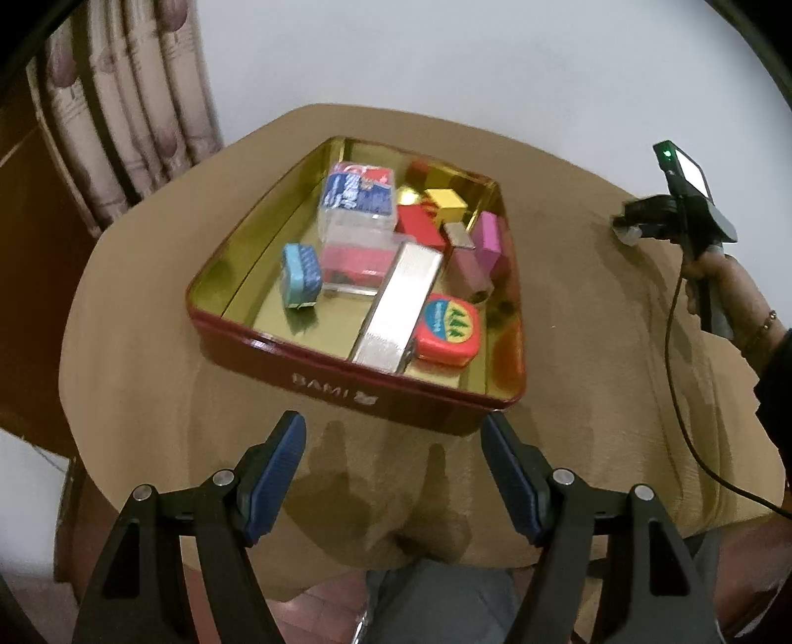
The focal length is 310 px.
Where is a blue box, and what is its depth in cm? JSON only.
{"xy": [300, 274], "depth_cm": 17.1}
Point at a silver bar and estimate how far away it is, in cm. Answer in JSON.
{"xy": [401, 304], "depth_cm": 17.7}
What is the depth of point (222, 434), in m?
0.155
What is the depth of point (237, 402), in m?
0.162
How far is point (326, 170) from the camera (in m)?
0.280
